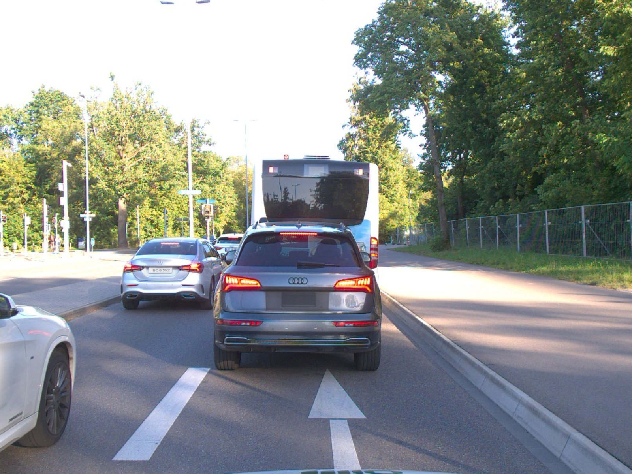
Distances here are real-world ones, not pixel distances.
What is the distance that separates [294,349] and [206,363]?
134 centimetres

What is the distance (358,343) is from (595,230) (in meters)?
19.3

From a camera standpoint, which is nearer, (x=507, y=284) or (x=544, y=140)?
(x=507, y=284)

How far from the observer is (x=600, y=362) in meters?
6.58

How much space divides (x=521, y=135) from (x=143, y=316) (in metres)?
22.5

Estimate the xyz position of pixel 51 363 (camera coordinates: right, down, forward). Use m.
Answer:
(-1.88, 0.86, 4.55)

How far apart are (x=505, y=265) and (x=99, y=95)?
56.1m

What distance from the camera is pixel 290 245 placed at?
21.9ft

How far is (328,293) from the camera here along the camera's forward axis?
645 cm

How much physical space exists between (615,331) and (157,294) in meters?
7.81

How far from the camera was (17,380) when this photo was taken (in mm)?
3872

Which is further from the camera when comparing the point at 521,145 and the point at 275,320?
the point at 521,145

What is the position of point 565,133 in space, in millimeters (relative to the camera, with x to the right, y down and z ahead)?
(11649, -4594, 29656)

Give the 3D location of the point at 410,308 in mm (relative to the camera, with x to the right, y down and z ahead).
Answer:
(1741, 1266, 11807)

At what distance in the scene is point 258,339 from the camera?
6.50 meters

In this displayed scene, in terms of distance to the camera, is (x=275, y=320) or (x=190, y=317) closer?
(x=275, y=320)

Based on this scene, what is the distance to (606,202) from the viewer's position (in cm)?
2152

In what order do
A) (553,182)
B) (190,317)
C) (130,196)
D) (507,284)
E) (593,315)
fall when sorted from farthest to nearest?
(130,196), (553,182), (507,284), (190,317), (593,315)

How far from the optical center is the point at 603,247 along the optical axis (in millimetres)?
24787

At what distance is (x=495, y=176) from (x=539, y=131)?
3825 millimetres

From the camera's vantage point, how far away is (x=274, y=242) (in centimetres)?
685

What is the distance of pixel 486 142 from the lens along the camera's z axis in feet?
131

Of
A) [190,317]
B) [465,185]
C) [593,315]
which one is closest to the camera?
[593,315]
